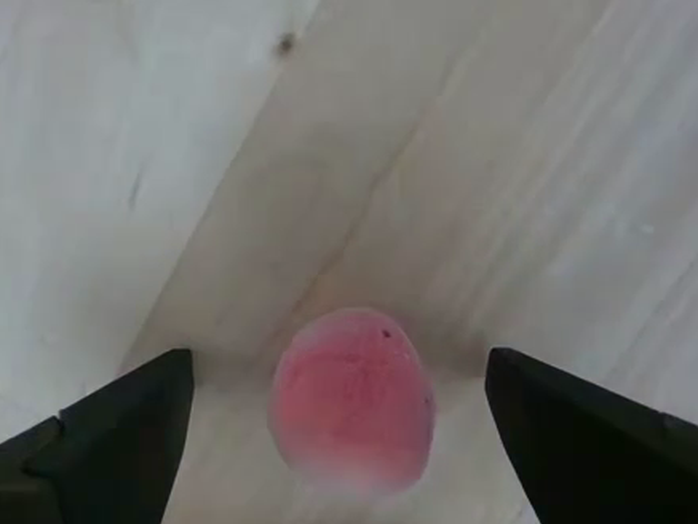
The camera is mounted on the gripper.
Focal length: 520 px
Q: how much distance between gripper fingers and the small red fruit
No need to be exact.
A: 0.02 m
